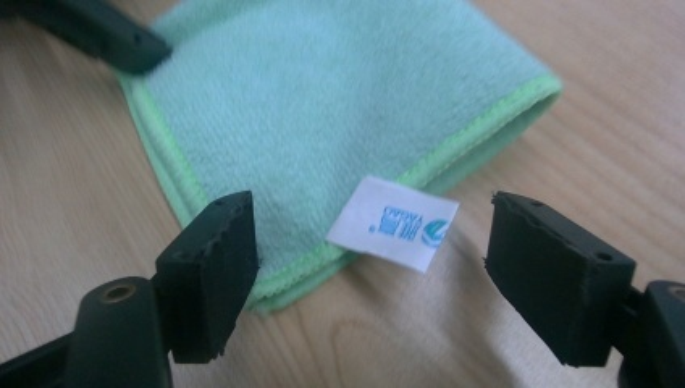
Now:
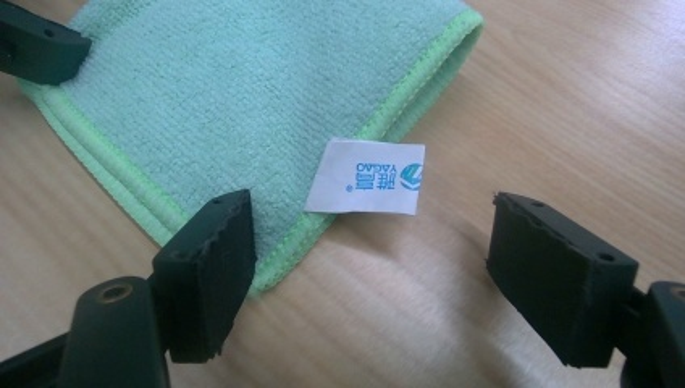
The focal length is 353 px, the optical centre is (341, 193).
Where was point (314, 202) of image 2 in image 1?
moved
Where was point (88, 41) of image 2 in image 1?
moved
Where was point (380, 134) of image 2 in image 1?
moved
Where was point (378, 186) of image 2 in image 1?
moved
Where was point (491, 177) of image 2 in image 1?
out of view
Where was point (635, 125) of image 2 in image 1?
out of view
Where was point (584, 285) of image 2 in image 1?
on the gripper
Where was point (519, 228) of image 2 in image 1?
on the gripper
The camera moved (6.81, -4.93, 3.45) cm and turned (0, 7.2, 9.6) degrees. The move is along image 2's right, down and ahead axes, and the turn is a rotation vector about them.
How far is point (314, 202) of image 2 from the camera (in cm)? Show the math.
Match in image 1: it moved, so can't triangulate
Depth by eye ≈ 9.6 cm
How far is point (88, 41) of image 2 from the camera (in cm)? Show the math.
Match in image 1: it moved, so can't triangulate
Depth by eye ≈ 12.6 cm
